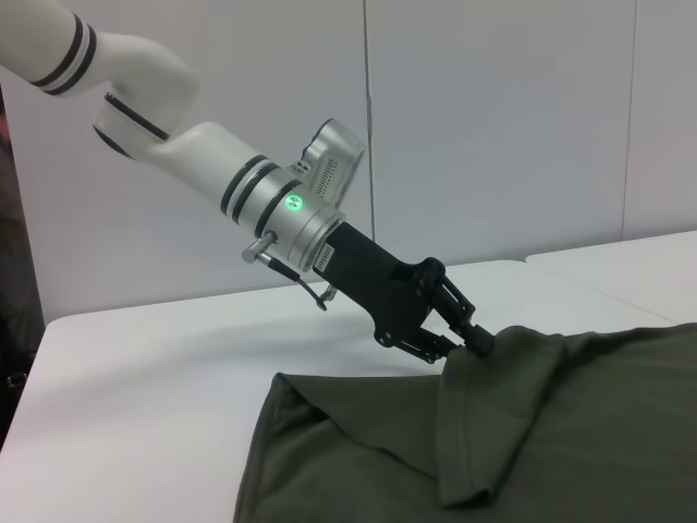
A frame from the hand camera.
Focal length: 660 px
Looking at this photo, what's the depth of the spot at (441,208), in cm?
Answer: 90.2 centimeters
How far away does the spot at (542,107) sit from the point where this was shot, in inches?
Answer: 35.8 inches
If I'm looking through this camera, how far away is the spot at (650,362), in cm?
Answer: 56.7 centimeters
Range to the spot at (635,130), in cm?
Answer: 96.5 centimeters
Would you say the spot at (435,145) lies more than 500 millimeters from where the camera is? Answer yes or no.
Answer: yes
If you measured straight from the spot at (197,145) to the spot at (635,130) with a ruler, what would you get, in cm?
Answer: 69.4 centimeters
